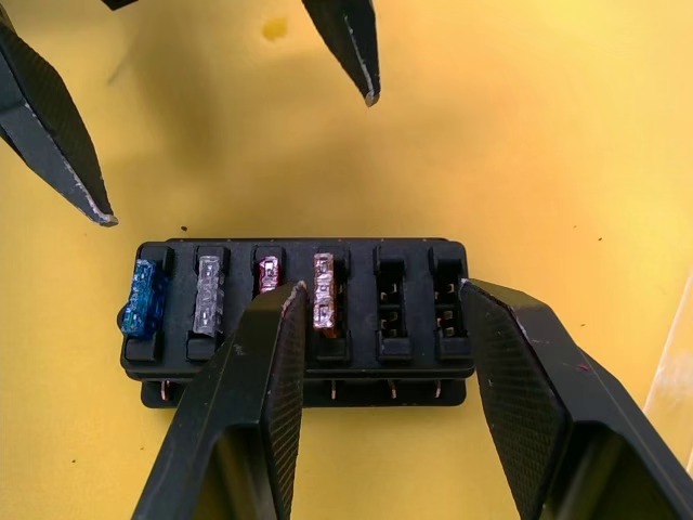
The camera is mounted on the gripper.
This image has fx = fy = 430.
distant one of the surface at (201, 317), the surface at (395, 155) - The surface at (395, 155).
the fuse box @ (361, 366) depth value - 10.9 centimetres.
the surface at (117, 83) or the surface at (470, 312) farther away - The surface at (117, 83).
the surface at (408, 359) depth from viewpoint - 10.8 centimetres.
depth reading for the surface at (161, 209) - 14.7 centimetres.
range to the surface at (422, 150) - 15.5 centimetres.
